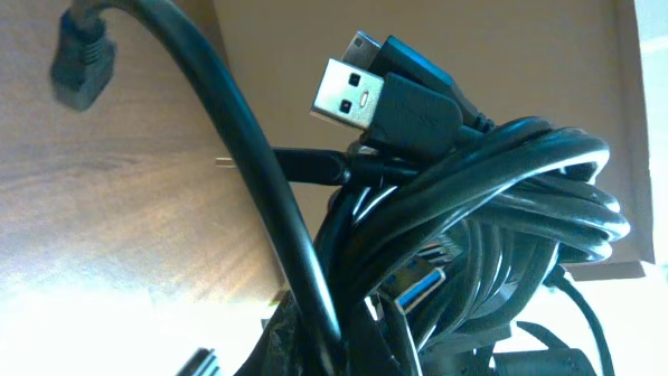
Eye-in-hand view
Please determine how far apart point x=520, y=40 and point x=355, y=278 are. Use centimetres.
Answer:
77.5
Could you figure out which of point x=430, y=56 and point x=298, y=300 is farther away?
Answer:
point x=430, y=56
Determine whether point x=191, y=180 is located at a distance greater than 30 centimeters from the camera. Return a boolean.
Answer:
True
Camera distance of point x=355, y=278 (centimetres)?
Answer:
10.2
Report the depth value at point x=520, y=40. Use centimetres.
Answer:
71.0
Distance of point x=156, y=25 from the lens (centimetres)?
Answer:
7.1
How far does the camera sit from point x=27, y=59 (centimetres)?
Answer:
39.7
